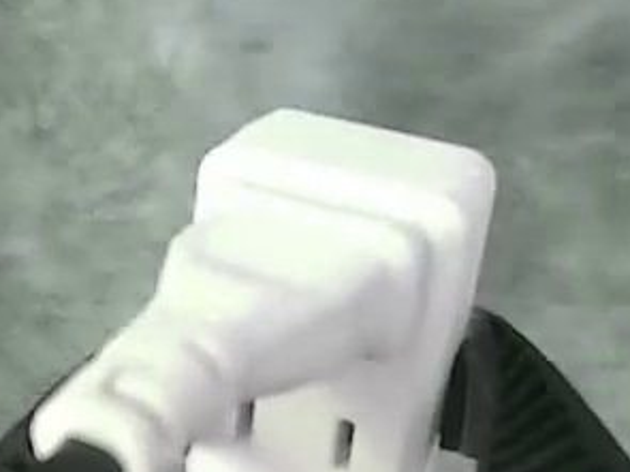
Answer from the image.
[request] Pick the nearer of pixel (13,176) and pixel (124,400).
[reply] pixel (124,400)
[request] what is distance of the white outlet block at (389,415) to the camera
Answer in m.
[reply] about 0.112 m
[request] Please tell me the depth of the white plug at (246,329) as seen from the camera. Answer in m.
[reply] about 0.092 m
[request] Looking at this photo, what's the depth of pixel (383,236) in m?
[reply] about 0.105 m
